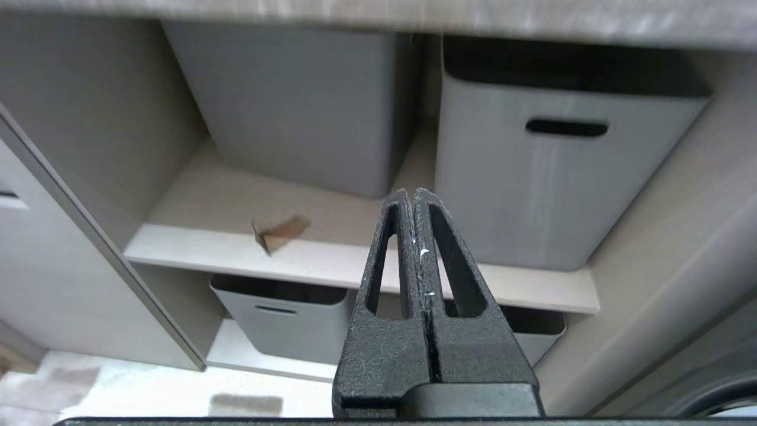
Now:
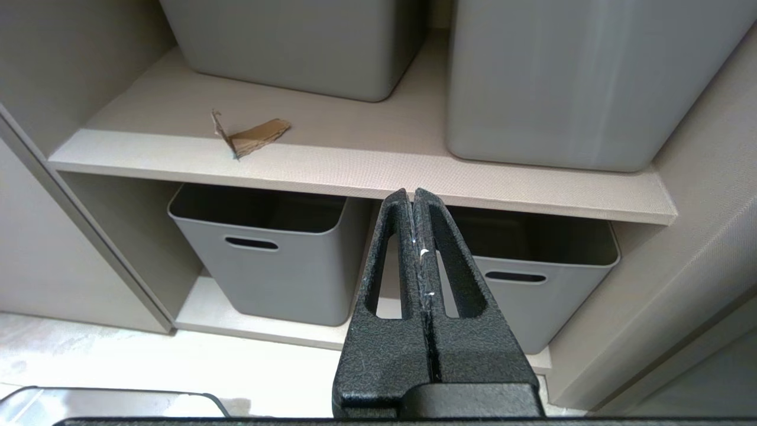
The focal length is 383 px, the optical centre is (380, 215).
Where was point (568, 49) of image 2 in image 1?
[512, 202]
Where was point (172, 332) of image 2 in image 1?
[203, 369]
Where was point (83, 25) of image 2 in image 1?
[146, 145]
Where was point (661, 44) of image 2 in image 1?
[577, 202]
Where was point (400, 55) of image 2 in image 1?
[395, 163]
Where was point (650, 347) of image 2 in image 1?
[592, 395]
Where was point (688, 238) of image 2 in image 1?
[608, 324]
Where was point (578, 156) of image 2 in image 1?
[528, 259]
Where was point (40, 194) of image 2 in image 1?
[114, 278]
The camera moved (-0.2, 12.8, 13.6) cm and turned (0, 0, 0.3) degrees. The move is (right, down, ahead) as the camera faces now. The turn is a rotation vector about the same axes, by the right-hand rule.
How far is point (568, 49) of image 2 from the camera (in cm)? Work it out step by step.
Match in image 1: (512, 202)
Lens distortion: small
Without the rotation = (512, 202) rotated by (0, 0, -0.3) degrees = (512, 201)
Parallax in y = 201 - 49 = 152 px
Pixels from centre = 201 - 215 = -14 px
Depth = (focal length * move down - pixels from centre * move ahead) / parallax = (383 * 12.8 - (-14) * 13.6) / 152 = (4902.4 - (-190.4)) / 152 = 5092.8 / 152 = 33.5 cm
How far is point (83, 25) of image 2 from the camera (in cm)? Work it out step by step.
Match in image 1: (146, 145)
Lens distortion: small
Without the rotation = (146, 145) rotated by (0, 0, -0.3) degrees = (146, 146)
Parallax in y = 146 - 25 = 121 px
Pixels from centre = 146 - 215 = -69 px
Depth = (focal length * move down - pixels from centre * move ahead) / parallax = (383 * 12.8 - (-69) * 13.6) / 121 = (4902.4 - (-938.4)) / 121 = 5840.8 / 121 = 48.3 cm
